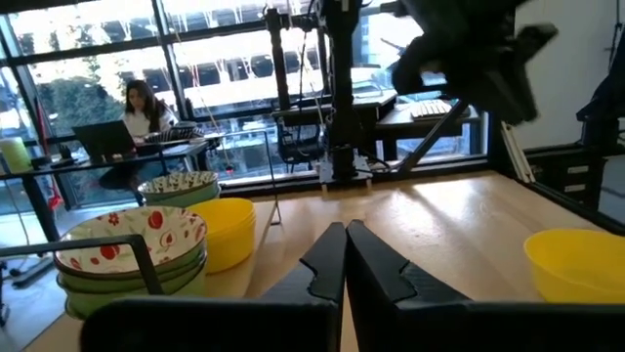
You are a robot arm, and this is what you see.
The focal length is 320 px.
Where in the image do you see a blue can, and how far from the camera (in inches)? I'd need a view that shows the blue can, and this one doesn't.
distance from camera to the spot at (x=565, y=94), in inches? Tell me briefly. Roughly 94.0 in from the viewpoint.
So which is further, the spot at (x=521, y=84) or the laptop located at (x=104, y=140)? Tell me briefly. The laptop located at (x=104, y=140) is further away.
